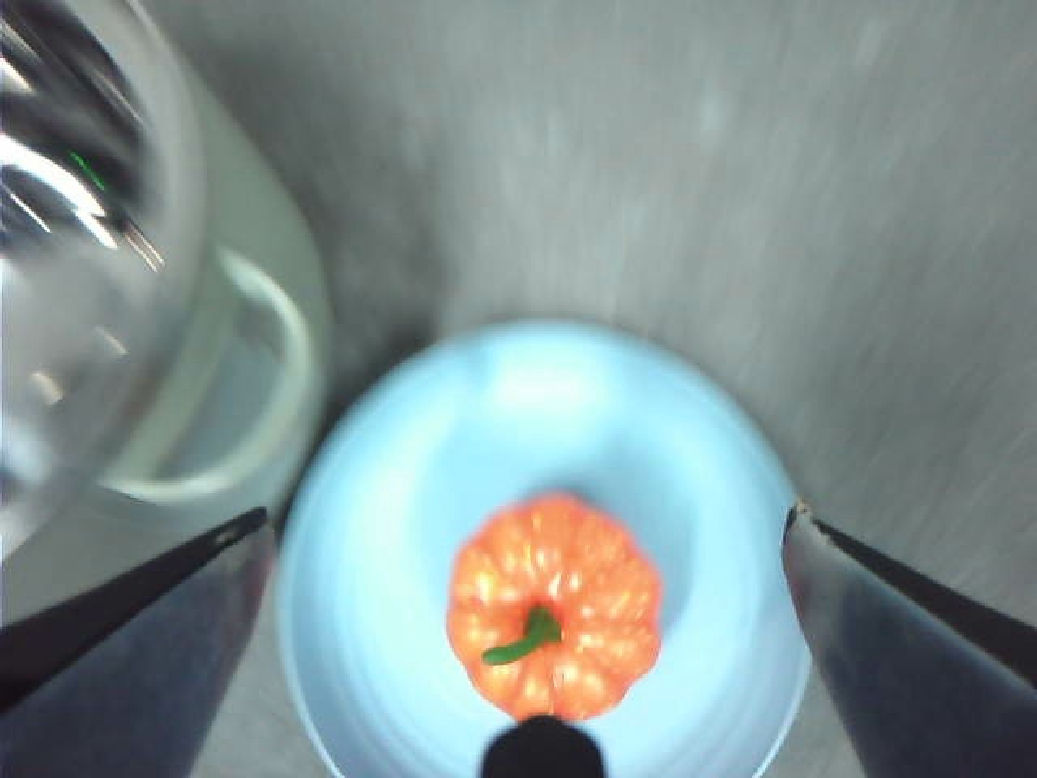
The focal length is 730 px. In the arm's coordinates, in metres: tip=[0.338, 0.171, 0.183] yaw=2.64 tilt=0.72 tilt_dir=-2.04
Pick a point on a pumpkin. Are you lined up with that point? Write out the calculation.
Pumpkin: pixel (554, 605)
Where the gripper would land if lowered vertically: (536, 583)
Offset right in the picture ≈ 0.006 m
Offset up in the picture ≈ -0.007 m
Picture right, in the arm's axes = (cos(yaw), sin(yaw)) = (cos(2.64), sin(2.64)) = (-0.877, 0.481)
Picture up, in the arm's axes = (-sin(yaw), cos(yaw)) = (-0.481, -0.877)
Move = offset right × picture right + offset up × picture up = 0.006 × (-0.877, 0.481) + (-0.007) × (-0.481, -0.877) = (-0.002, 0.009) m
Target = tip + move = (0.338, 0.171) + (-0.002, 0.009) = (0.336, 0.180) m
Distance to move = √((-0.002)² + 0.009²) = 0.009 m
Lined up (within 0.02 m)? 0.009 < 0.02, so yes
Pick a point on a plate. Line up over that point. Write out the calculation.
Plate: pixel (391, 488)
Where the gripper would land if lowered vertically: (536, 583)
Offset right in the picture ≈ -0.063 m
Offset up in the picture ≈ 0.043 m
Picture right, in the arm's axes = (cos(yaw), sin(yaw)) = (cos(2.64), sin(2.64)) = (-0.877, 0.481)
Picture up, in the arm's axes = (-sin(yaw), cos(yaw)) = (-0.481, -0.877)
Move = offset right × picture right + offset up × picture up = -0.063 × (-0.877, 0.481) + 0.043 × (-0.481, -0.877) = (0.035, -0.068) m
Target = tip + move = (0.338, 0.171) + (0.035, -0.068) = (0.373, 0.103) m
Distance to move = √(0.035² + (-0.068)²) = 0.076 m
Lined up before moving (within 0.02 m)? 0.076 ≥ 0.02, so no
